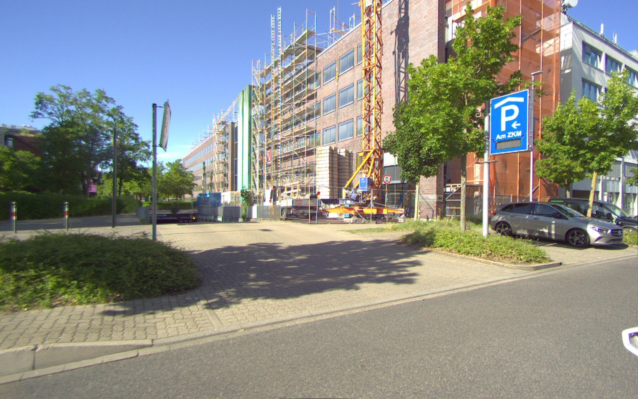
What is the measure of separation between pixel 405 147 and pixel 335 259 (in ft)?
29.5

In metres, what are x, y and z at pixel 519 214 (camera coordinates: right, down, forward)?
(8.17, 0.51, 13.49)

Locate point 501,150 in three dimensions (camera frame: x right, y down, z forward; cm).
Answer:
(502, -137, 912)

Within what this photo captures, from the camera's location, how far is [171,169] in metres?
62.9

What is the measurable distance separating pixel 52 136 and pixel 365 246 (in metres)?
55.6

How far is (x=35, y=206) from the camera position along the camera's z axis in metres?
26.2

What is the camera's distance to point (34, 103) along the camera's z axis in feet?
135

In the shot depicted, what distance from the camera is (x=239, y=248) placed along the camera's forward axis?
8.94 m

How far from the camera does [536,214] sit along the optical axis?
1297cm

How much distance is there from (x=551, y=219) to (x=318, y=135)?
25655 millimetres

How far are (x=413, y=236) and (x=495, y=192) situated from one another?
1854 cm

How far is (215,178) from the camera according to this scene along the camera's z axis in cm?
6679

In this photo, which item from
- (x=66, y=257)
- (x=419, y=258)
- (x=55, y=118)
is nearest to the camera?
(x=66, y=257)

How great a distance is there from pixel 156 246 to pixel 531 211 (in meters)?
13.5

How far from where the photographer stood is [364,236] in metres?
11.8

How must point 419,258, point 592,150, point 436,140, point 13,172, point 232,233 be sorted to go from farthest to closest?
1. point 13,172
2. point 592,150
3. point 232,233
4. point 436,140
5. point 419,258

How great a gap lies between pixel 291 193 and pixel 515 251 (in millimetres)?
15289

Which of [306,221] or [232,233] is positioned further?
[306,221]

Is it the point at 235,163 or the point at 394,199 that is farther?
the point at 235,163

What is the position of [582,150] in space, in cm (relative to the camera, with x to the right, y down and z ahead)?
(1138, -214, 1427)

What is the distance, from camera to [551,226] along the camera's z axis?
1249 centimetres

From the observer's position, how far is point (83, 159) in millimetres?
44656

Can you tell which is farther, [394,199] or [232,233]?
[394,199]
